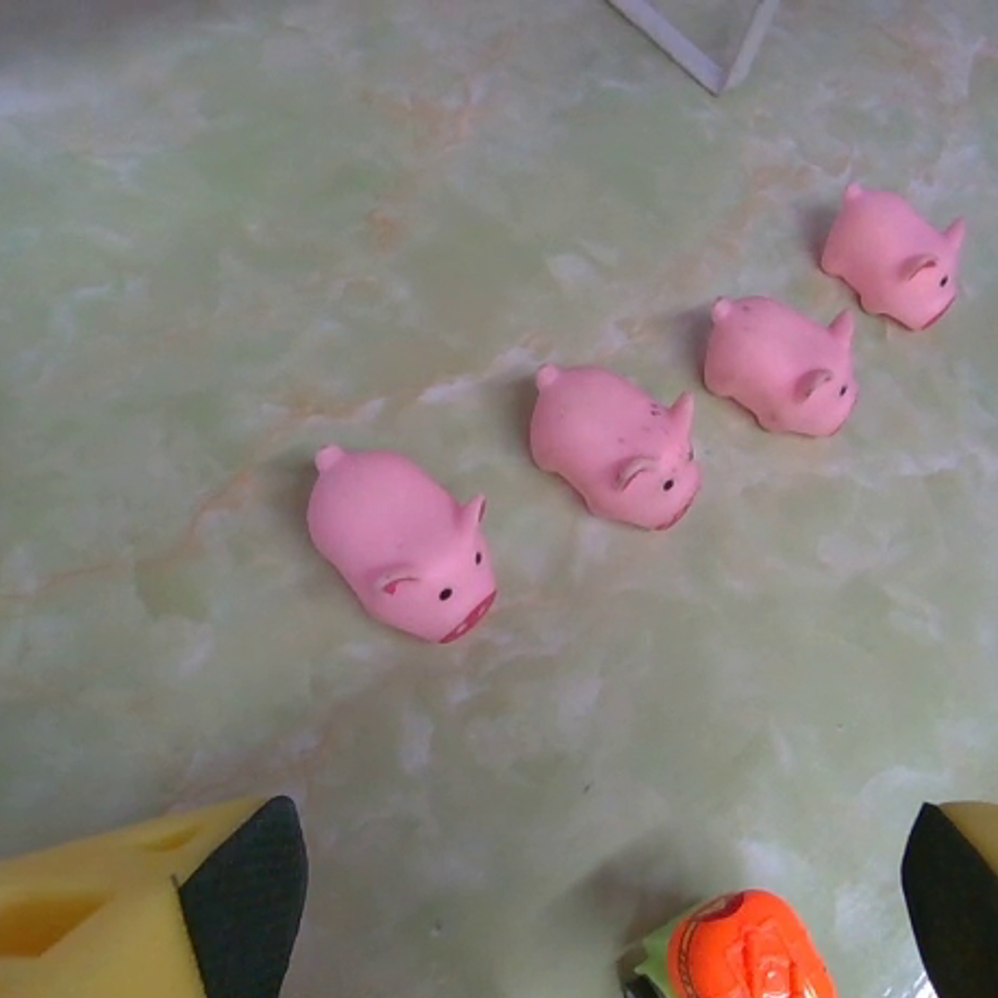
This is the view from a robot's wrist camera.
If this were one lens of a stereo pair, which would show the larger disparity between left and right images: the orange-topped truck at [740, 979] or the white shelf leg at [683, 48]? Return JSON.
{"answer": "the orange-topped truck"}
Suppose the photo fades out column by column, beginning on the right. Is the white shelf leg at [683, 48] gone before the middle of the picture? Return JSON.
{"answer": "yes"}
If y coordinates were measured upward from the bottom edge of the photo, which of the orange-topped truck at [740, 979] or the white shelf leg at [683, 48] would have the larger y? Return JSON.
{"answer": "the white shelf leg"}
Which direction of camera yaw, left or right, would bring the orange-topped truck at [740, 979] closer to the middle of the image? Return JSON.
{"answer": "right"}
